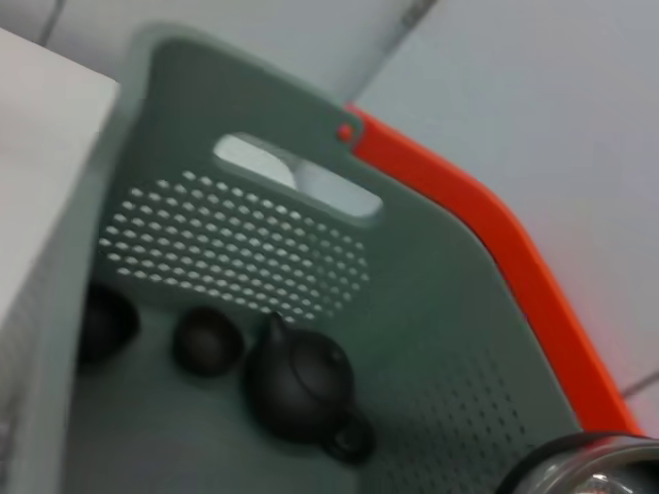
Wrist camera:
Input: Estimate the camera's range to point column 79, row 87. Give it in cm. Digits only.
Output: 52.4
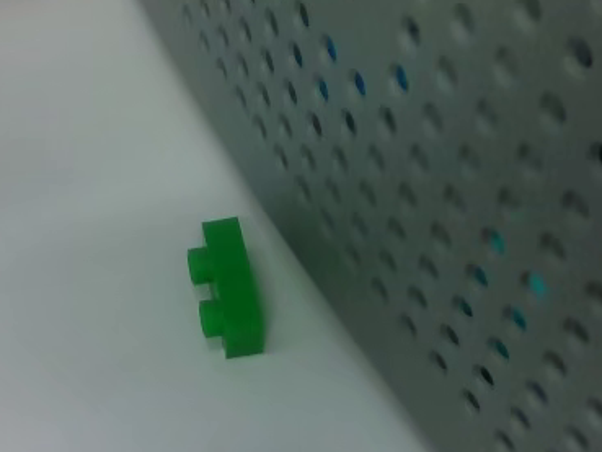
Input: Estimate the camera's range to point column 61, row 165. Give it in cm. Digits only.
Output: 26.7
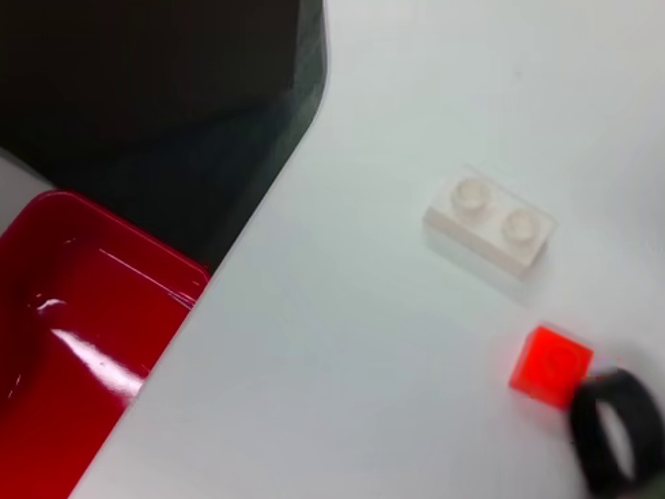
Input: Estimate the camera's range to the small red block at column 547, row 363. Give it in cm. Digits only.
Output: 20.7
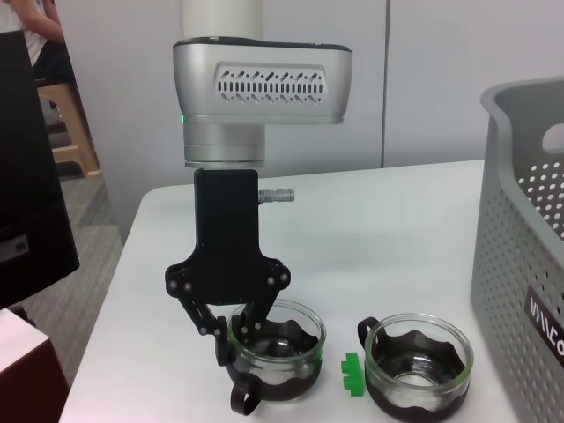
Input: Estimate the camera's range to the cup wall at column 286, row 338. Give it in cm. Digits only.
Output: 39.9
